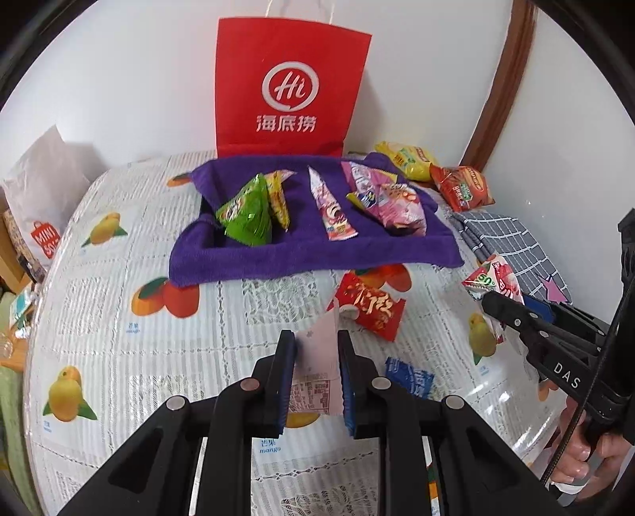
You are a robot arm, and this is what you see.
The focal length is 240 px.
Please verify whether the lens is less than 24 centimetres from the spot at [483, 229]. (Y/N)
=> N
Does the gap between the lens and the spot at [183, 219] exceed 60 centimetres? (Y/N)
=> N
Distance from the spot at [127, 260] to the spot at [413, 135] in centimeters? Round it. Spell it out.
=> sixty-six centimetres
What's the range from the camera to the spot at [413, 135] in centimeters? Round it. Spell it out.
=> fifty-two centimetres
